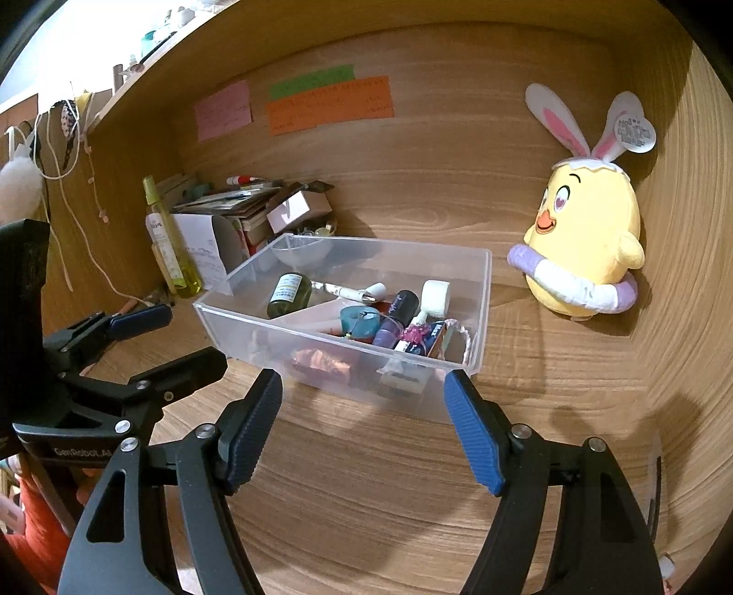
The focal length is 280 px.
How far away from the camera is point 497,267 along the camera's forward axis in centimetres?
37.6

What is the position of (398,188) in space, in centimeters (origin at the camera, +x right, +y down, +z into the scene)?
(5.5, -16.9, 38.6)

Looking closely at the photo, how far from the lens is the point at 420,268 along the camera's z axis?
30.6 cm

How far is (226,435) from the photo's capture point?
0.071m

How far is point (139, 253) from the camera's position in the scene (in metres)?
0.431

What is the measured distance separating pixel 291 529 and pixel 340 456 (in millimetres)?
69

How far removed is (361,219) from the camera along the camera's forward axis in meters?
0.436

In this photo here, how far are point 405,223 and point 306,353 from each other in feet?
0.918

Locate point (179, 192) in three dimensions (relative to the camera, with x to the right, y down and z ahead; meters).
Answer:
(-0.352, -0.219, 0.437)

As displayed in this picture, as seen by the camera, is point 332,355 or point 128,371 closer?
point 332,355

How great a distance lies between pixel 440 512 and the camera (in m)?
0.143

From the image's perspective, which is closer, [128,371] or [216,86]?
[128,371]

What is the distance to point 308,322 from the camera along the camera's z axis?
0.900 feet

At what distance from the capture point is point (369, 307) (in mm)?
291

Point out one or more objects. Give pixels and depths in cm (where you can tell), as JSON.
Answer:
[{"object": "green bottle", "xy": [289, 293], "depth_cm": 29.5}, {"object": "clear plastic bin", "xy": [479, 311]}, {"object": "yellow spray bottle", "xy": [170, 247], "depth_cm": 37.2}, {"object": "white roll", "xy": [435, 298], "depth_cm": 27.8}, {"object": "blue tape roll", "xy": [360, 321], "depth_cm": 26.4}, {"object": "purple bottle", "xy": [390, 332], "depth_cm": 25.2}]

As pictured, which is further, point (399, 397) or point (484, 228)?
point (484, 228)

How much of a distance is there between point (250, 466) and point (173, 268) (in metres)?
0.437

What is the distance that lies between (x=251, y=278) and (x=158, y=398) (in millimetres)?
230
